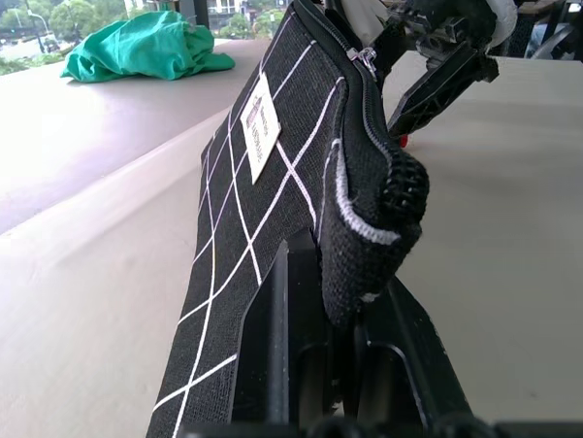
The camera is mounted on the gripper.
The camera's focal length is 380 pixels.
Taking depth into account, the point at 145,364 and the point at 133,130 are 247 millimetres apart.
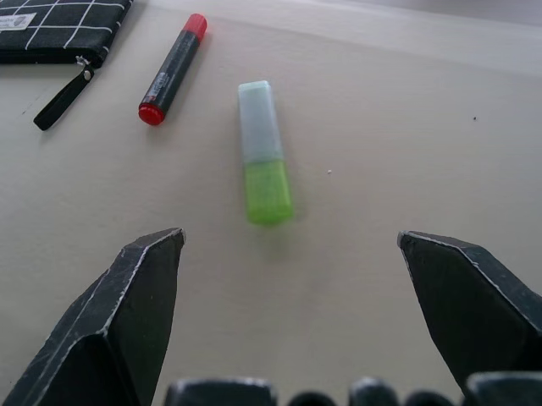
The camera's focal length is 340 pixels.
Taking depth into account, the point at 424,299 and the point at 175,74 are 217 millimetres apart.
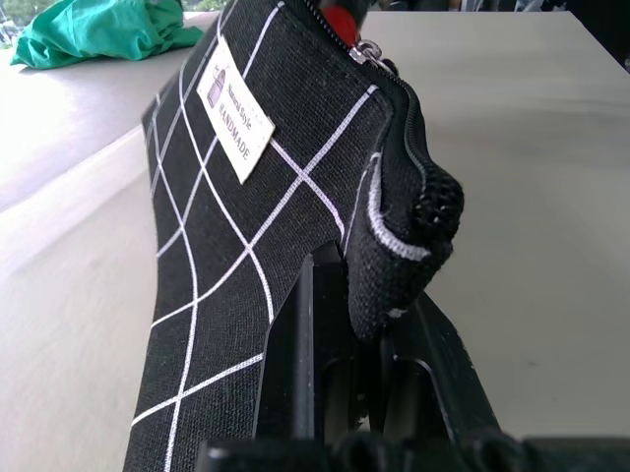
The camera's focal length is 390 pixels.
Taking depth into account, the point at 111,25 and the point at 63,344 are 398 millimetres apart.
